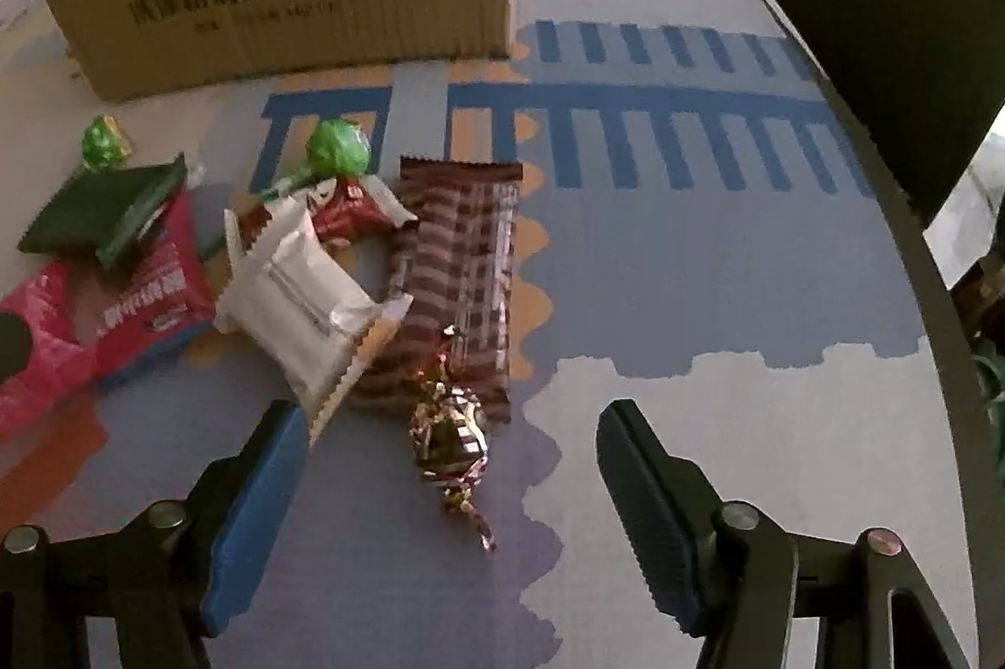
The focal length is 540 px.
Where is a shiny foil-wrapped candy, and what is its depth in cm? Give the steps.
Pixel: (447, 423)
Opposite edges: (411, 447), (486, 437)
Size in the image = sqrt((486 - 411)^2 + (447 - 437)^2) = 76 px
True size: about 1.9 cm
Depth = focal length * true size / size in the image = 540 * 1.9 / 76 = 13.5 cm
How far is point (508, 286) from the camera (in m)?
0.172
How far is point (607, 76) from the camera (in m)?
0.234
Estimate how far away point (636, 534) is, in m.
0.087
